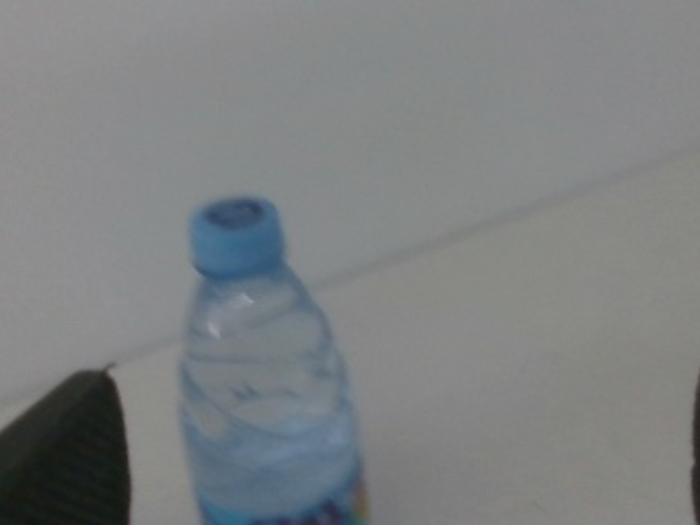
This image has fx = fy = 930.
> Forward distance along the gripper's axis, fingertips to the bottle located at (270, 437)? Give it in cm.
17.6 cm
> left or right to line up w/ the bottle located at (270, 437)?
left
